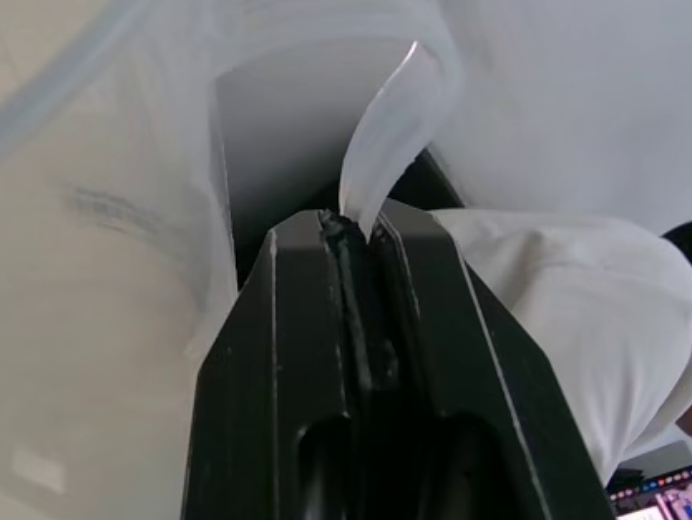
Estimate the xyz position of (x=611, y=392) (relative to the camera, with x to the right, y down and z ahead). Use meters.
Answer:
(0.244, 0.122, 0.632)

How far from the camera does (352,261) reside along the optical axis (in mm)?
75

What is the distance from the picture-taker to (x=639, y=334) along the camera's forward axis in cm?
65.1

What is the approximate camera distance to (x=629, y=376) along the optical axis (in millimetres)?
643

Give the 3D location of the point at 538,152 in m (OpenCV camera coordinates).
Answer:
(0.272, -0.154, 0.963)

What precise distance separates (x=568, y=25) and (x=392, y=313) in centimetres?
84.7

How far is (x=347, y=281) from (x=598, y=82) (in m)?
0.914

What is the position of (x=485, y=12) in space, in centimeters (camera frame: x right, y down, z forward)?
(16.2, -29.0, 78.4)

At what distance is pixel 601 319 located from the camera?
0.643 metres

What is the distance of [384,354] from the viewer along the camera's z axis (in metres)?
0.064

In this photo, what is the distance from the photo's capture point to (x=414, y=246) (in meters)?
0.073

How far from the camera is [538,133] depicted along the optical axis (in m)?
0.938

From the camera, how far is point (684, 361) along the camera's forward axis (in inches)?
26.44

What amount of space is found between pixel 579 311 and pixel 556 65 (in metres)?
0.371

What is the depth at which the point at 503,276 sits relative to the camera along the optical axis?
681 mm
